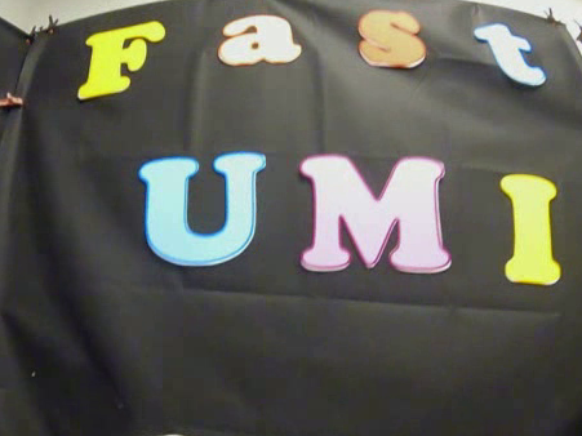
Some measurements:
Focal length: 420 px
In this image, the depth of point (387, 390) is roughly 0.84 m.
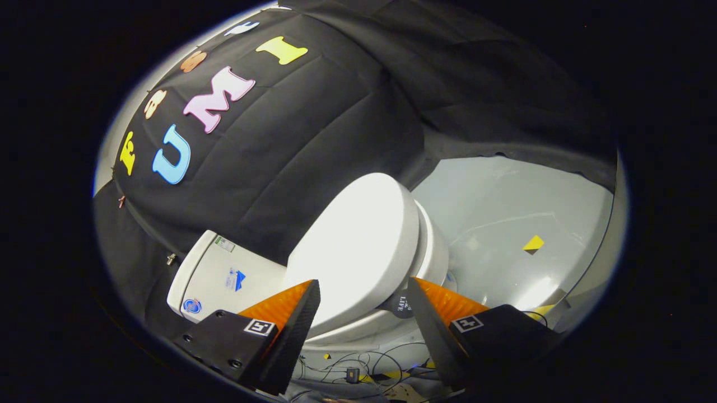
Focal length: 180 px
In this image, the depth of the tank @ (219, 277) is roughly 0.30 m.
